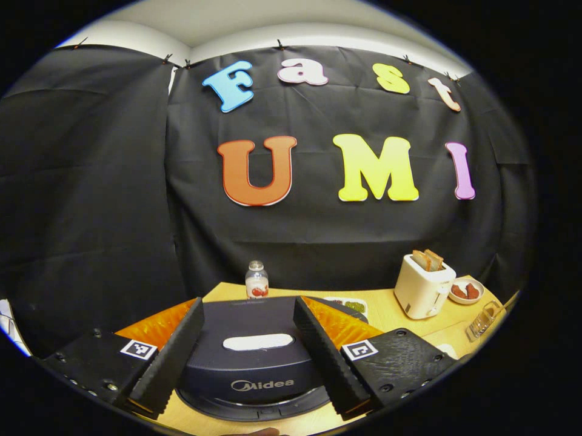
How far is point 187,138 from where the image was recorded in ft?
2.382

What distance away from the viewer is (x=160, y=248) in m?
0.681

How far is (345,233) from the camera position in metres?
0.727

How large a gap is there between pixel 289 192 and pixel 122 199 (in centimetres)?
67.3

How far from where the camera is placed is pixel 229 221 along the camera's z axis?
2.488ft

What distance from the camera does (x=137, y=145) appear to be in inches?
22.69

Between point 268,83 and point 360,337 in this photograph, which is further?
point 268,83

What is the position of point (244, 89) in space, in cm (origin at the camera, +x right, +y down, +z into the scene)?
(-19.1, -70.4, 71.6)

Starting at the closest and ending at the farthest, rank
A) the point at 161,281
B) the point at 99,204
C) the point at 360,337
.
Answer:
the point at 360,337
the point at 99,204
the point at 161,281

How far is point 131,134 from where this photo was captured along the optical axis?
0.540 m

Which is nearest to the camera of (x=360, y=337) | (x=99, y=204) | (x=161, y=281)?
(x=360, y=337)

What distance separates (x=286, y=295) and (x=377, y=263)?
1.293 feet

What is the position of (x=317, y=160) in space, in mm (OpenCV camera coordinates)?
(112, -253, 725)

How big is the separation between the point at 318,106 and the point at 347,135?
0.626 feet

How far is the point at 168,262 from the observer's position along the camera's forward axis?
70.9cm

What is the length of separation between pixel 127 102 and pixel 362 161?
3.570 ft

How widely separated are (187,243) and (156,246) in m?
0.153

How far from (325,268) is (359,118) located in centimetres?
72.7

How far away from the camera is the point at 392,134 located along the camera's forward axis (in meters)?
0.685

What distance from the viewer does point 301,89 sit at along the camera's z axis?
2.276 feet

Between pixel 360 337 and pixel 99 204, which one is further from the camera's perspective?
pixel 99 204

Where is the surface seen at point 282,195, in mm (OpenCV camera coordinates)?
(-30, -96, 738)

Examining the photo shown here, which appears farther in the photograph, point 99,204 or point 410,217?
point 410,217
